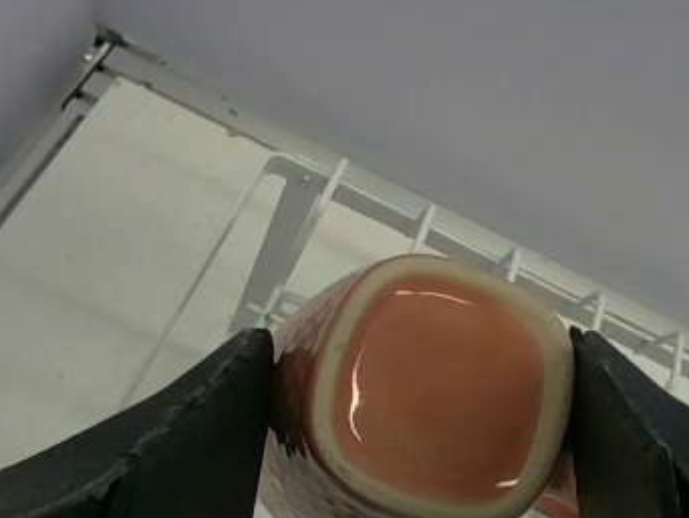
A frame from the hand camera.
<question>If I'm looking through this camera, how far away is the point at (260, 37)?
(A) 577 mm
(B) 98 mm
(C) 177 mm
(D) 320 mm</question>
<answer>(A) 577 mm</answer>
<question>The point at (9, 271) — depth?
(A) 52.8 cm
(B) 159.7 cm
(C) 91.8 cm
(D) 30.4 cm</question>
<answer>(A) 52.8 cm</answer>
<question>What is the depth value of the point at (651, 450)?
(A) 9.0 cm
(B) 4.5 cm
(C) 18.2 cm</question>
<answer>(A) 9.0 cm</answer>
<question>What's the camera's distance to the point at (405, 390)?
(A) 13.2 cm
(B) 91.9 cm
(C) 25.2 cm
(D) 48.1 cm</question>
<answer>(A) 13.2 cm</answer>
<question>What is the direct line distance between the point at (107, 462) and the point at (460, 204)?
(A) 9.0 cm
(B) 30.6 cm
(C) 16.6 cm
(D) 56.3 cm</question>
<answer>(D) 56.3 cm</answer>
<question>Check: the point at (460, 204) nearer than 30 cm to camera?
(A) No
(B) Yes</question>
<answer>(A) No</answer>
